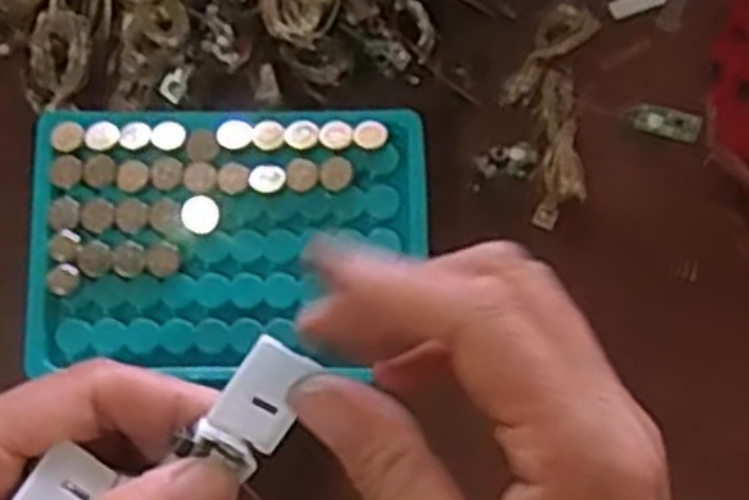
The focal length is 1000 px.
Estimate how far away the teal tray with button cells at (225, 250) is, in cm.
34.0
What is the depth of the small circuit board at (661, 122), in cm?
37.1
